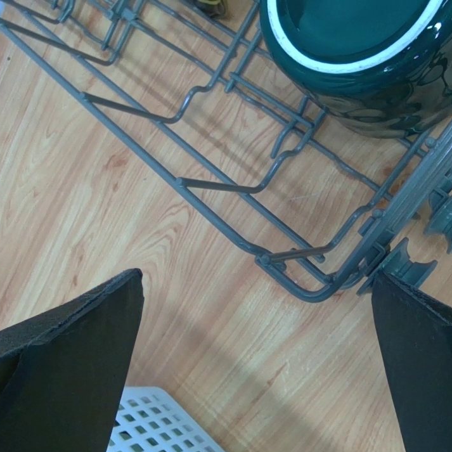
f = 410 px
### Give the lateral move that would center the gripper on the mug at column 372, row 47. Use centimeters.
4.1 cm right

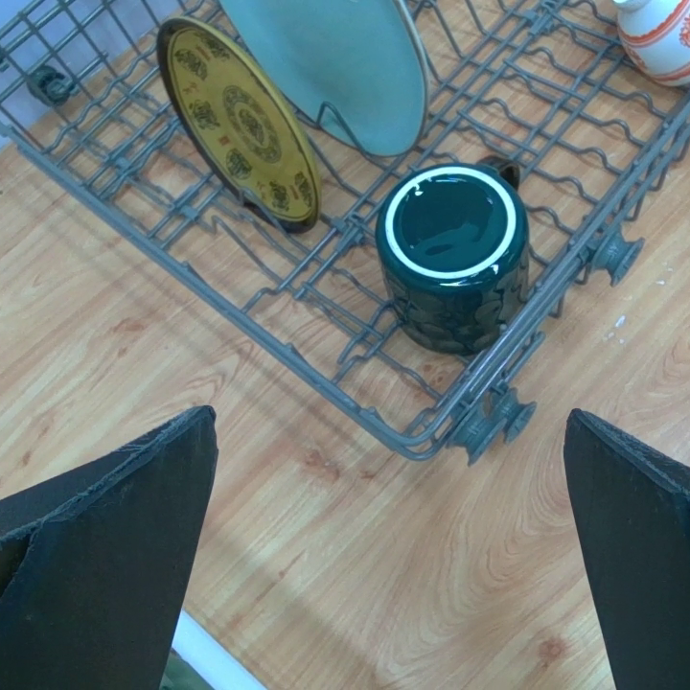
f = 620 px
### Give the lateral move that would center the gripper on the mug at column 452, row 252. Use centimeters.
3.1 cm right

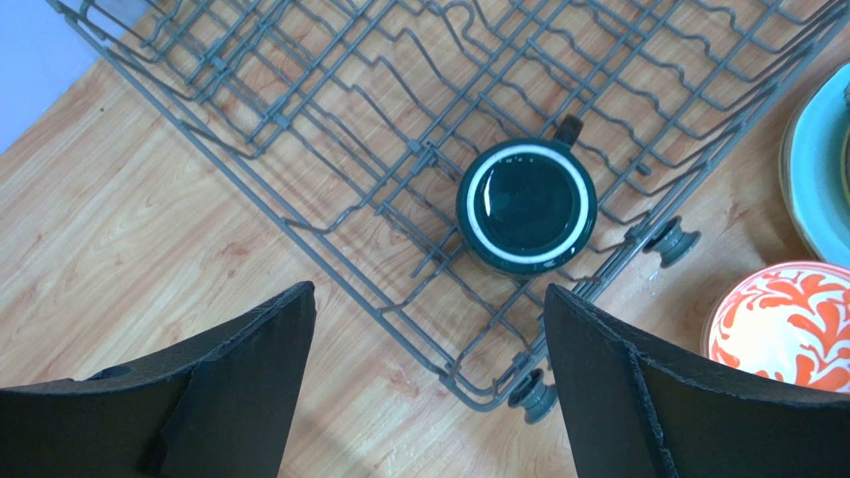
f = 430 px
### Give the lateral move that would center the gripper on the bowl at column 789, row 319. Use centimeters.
24.7 cm right

